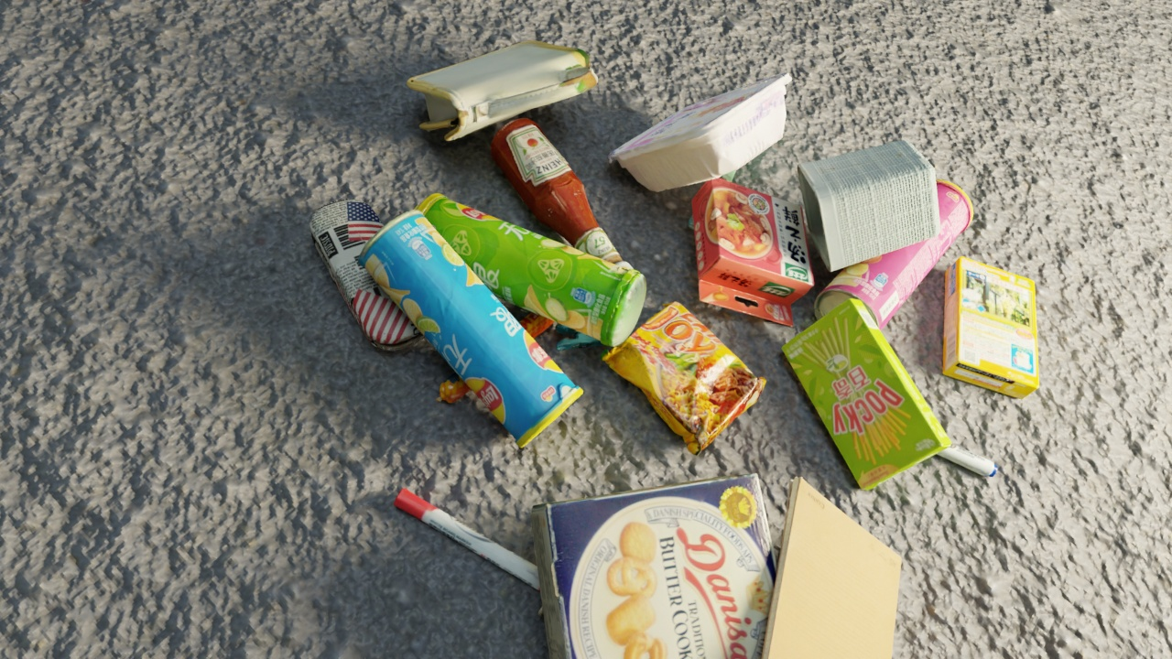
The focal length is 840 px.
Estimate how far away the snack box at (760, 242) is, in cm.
84.1
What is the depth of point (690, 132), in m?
0.83
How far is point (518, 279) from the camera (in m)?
0.72
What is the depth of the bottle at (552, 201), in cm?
83.3
